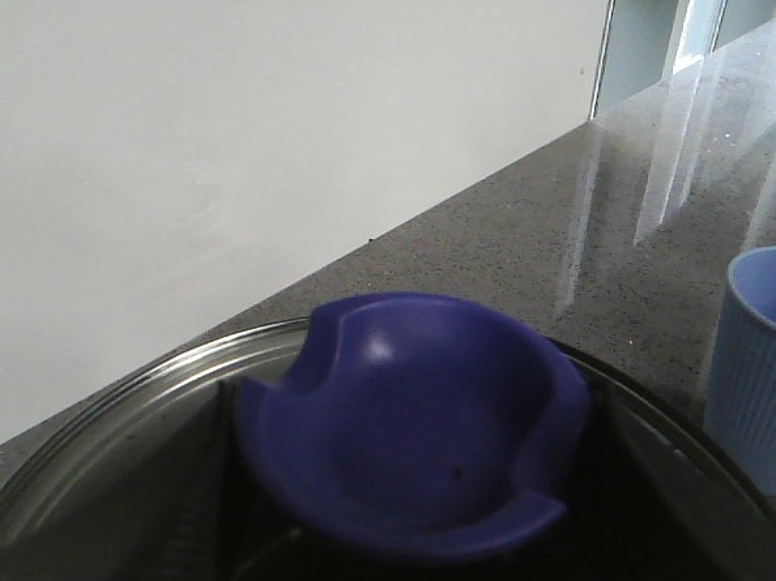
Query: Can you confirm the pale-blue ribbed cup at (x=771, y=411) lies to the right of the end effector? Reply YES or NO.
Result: YES
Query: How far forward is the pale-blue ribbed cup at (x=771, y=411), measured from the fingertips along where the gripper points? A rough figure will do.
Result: roughly 15 centimeters
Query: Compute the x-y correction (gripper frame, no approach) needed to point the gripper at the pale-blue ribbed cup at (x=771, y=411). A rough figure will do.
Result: right by 16 centimeters, down by 11 centimeters
